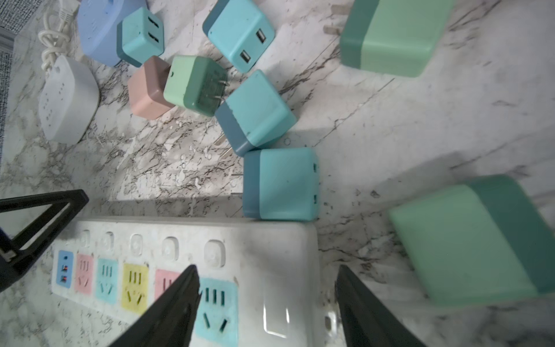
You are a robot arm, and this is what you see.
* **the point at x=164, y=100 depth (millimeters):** 188
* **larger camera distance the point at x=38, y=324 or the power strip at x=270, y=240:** point at x=38, y=324
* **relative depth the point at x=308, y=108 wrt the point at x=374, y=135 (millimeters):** 20
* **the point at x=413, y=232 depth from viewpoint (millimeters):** 89
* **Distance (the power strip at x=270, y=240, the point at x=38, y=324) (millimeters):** 439
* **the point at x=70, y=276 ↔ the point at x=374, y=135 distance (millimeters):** 303
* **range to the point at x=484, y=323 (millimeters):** 92
